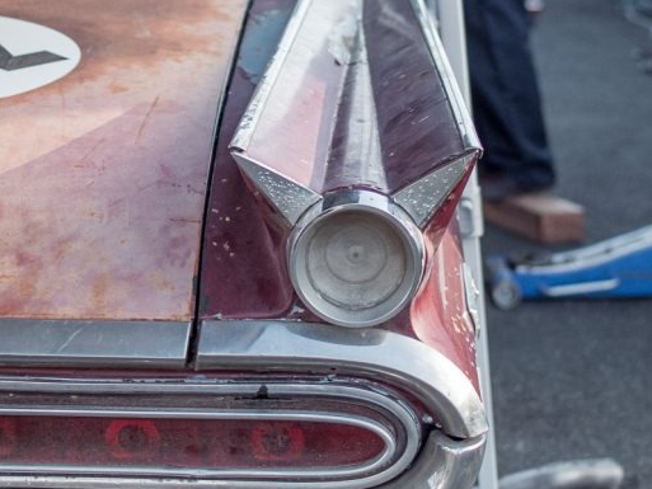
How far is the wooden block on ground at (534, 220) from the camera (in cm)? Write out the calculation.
Endpoints: (485, 220), (585, 220)
Real size ≈ 36.3 cm
Size in pixels = 585 − 485 = 100 px
Focal length ≈ 1440 px
Depth = focal length × real size ÷ size in pixels = 1440 × 36.3 ÷ 100 = 522.7 cm
